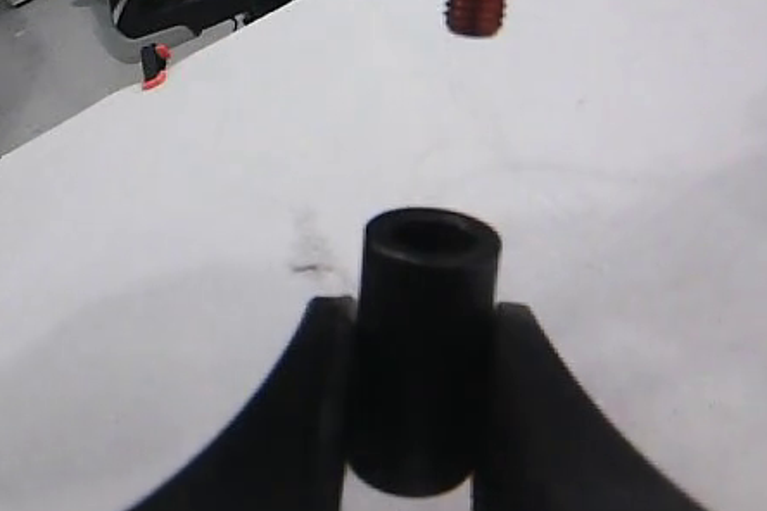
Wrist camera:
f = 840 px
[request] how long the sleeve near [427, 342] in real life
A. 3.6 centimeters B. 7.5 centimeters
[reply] A. 3.6 centimeters
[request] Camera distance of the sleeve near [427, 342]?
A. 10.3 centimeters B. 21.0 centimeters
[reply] A. 10.3 centimeters
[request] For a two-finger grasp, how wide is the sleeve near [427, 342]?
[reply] 1.7 centimeters
